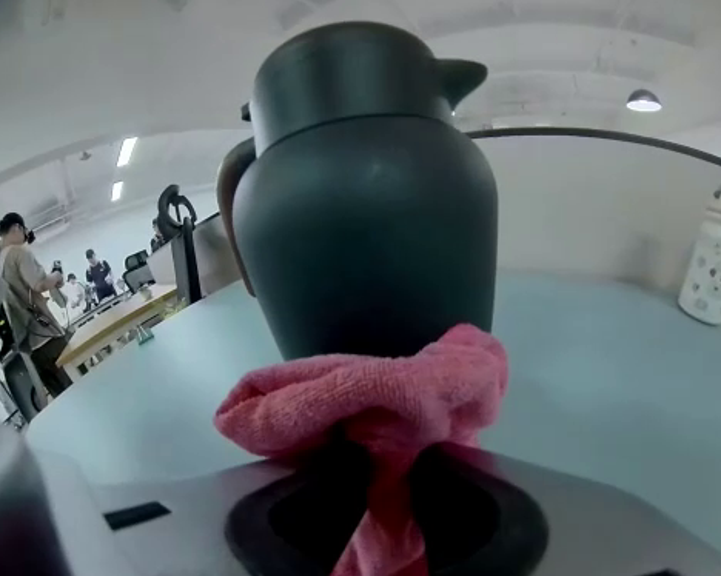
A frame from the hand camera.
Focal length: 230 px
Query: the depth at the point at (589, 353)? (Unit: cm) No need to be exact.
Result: 16 centimeters
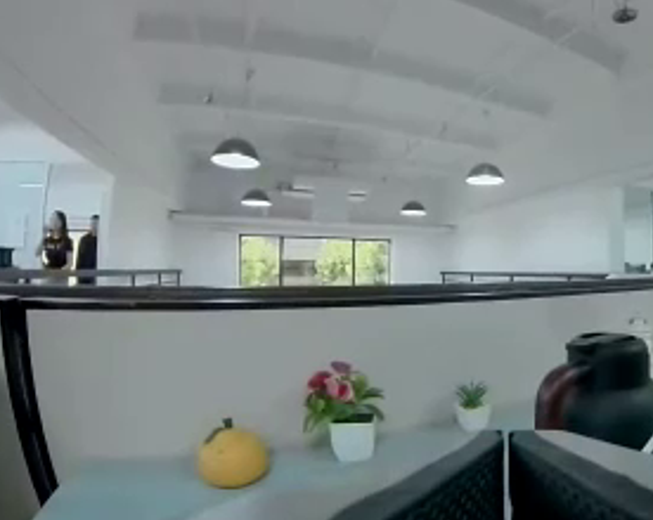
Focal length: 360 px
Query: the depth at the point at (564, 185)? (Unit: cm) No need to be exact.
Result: 409 centimeters
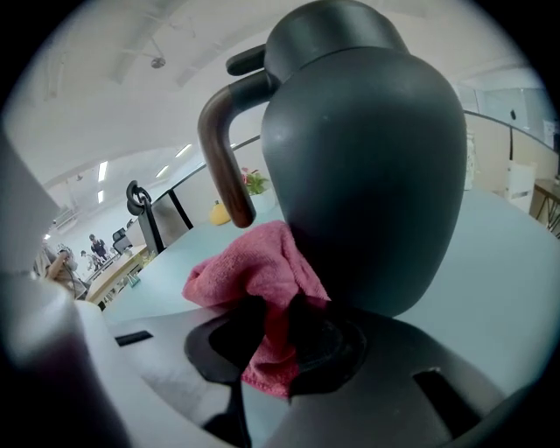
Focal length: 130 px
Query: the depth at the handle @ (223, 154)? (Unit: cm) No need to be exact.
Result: 9 centimeters
